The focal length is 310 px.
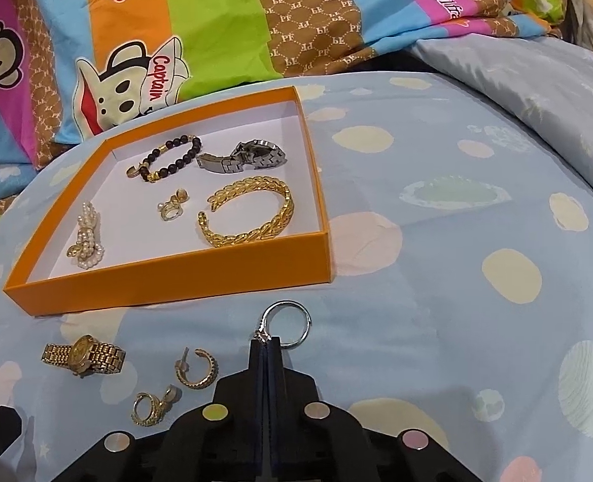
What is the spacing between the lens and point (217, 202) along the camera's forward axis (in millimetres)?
198

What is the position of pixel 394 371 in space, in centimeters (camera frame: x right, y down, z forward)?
(3.9, 4.9, 10.9)

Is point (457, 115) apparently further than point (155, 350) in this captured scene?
Yes

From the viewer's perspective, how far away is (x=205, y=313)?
13.8 centimetres

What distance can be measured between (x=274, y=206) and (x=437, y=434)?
0.148 m

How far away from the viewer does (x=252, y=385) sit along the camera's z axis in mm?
84

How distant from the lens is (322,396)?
0.106 metres

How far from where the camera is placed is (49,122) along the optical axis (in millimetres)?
420

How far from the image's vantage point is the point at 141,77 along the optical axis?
402mm

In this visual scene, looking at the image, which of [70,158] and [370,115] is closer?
[370,115]

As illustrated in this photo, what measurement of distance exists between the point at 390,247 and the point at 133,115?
433 millimetres

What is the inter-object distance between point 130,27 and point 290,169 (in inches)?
16.73

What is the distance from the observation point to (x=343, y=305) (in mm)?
133

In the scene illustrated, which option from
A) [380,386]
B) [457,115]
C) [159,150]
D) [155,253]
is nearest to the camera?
[380,386]

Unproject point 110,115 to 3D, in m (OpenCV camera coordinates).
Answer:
(-0.285, -0.207, 0.406)

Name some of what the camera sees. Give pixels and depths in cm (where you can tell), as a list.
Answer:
- orange tray [173, 282]: 13.6 cm
- silver ring [287, 323]

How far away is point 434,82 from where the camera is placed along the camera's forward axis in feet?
1.083

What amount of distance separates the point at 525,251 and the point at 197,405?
6.97 inches
